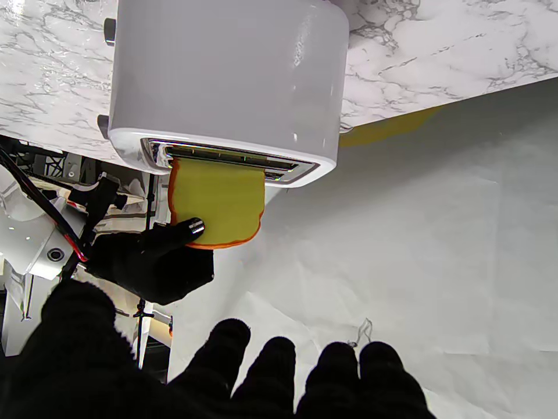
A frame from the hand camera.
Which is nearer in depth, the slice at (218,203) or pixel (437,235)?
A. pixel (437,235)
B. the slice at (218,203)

B

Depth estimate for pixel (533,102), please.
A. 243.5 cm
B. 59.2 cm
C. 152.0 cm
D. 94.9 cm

B

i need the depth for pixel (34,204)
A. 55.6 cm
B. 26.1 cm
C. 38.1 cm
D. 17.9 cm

B

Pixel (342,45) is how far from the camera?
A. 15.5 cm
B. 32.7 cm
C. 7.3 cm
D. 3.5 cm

B

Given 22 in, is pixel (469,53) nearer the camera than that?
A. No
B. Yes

B

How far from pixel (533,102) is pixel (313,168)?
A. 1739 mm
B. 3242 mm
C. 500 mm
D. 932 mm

C

